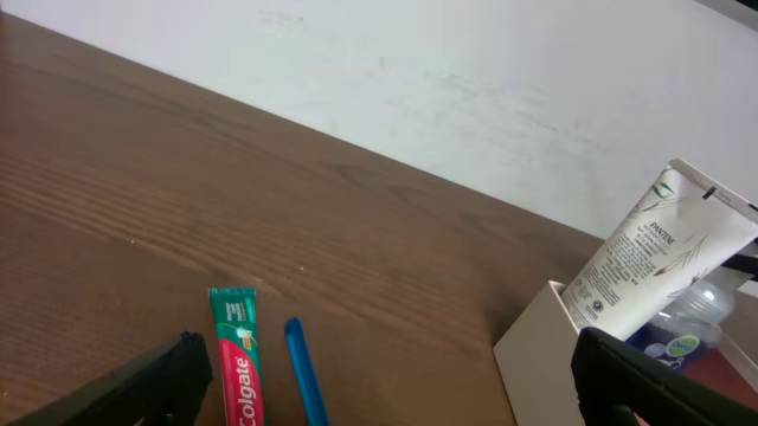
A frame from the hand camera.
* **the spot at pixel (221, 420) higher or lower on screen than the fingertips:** lower
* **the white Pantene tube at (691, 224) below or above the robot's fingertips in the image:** above
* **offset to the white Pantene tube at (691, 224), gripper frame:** 19.7 centimeters right, then 4.0 centimeters down, then 14.4 centimeters forward
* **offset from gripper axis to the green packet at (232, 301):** 11.0 centimeters left, then 11.0 centimeters down
